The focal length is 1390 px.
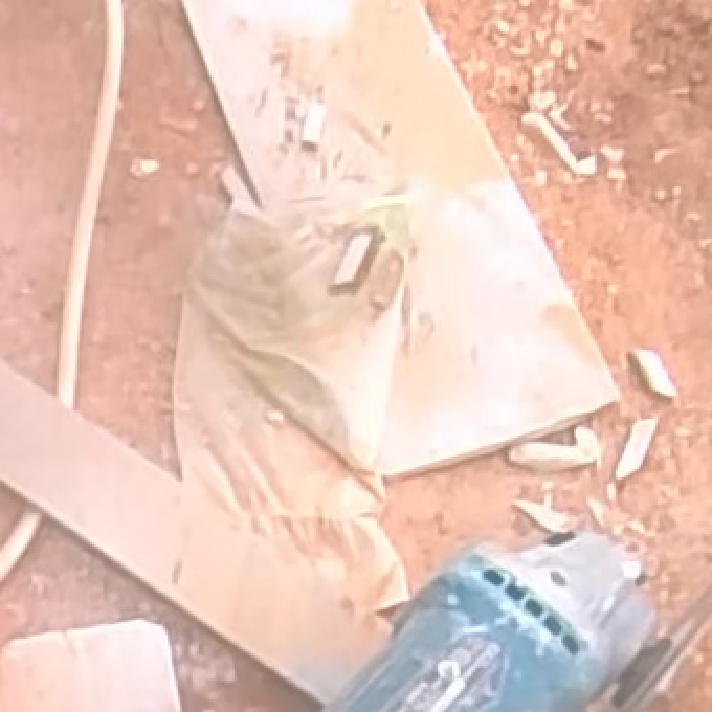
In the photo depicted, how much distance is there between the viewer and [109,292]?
68.2 cm

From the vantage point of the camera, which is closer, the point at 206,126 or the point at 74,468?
the point at 74,468

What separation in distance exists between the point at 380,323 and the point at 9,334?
17.9 cm

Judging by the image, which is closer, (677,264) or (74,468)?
(74,468)

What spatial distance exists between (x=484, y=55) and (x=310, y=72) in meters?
0.098

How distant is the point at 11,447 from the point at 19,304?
0.091m

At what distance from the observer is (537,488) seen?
0.651m

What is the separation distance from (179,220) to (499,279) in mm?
164

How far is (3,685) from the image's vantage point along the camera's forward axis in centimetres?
51.1

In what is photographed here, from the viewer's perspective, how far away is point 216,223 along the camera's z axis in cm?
69.8

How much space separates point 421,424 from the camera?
644 mm

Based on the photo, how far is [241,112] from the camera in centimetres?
73.0

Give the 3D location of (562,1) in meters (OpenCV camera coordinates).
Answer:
(0.116, -0.199, 0.779)

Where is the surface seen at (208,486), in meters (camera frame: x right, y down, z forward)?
(-0.066, 0.059, 0.623)

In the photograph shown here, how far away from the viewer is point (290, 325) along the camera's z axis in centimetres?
67.0

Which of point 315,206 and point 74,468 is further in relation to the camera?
point 315,206

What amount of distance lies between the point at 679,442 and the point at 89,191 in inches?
12.55

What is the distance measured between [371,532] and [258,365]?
0.100 metres

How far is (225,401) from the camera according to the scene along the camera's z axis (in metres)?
0.652

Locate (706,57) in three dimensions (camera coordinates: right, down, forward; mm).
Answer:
(191, -163, 762)

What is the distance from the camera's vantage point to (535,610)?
0.459 meters
